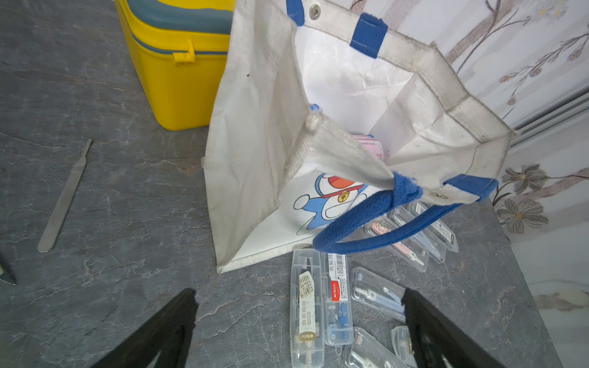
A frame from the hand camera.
Q1. With the camera's leftward direction counted as positive, is the sideways correction the gripper needs to line up with the thin metal blade handle at pixel <60, 211> negative or positive?
A1. positive

Q2. Should a person facing the camera turn right to look at the thin metal blade handle at pixel <60, 211>?
A2. yes

